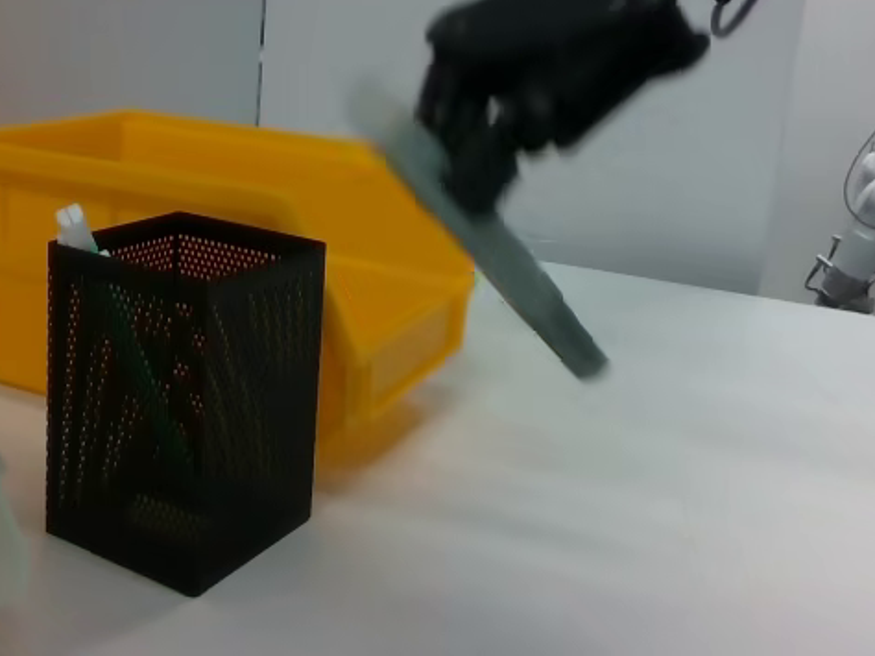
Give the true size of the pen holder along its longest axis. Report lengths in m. 0.139 metres
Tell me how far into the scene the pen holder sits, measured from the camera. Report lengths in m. 0.364 metres
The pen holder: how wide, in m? 0.096 metres
